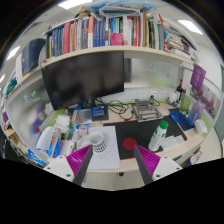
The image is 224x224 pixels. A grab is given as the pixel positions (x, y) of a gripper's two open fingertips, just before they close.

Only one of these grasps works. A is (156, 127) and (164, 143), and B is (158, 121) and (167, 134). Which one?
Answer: B

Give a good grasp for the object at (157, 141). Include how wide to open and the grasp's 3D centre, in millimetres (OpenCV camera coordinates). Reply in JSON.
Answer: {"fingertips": [[157, 122], [166, 135]], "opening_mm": 85, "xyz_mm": [221, 75, 343]}

